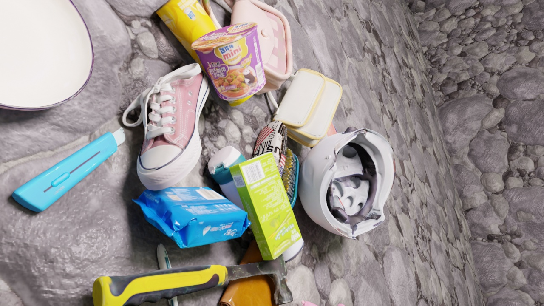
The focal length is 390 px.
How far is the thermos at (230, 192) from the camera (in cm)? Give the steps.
Opposite edges: (216, 151), (293, 258)
Real size across the line of sight ~ 22.9 cm
Size in pixels = sqrt((293 - 216)**2 + (258 - 151)**2) = 132 px
Distance from the camera = focal length * real size / size in pixels = 390 * 22.9 / 132 = 67.7 cm
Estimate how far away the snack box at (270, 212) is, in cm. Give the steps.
Opposite edges: (249, 160), (284, 257)
Real size across the line of sight ~ 16.7 cm
Size in pixels = sqrt((284 - 249)**2 + (257 - 160)**2) = 103 px
Distance from the camera = focal length * real size / size in pixels = 390 * 16.7 / 103 = 63.2 cm
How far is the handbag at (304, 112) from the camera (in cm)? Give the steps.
Opposite edges: (323, 75), (292, 139)
Real size across the line of sight ~ 16.0 cm
Size in pixels = sqrt((323 - 292)**2 + (139 - 75)**2) = 71 px
Distance from the camera = focal length * real size / size in pixels = 390 * 16.0 / 71 = 87.9 cm
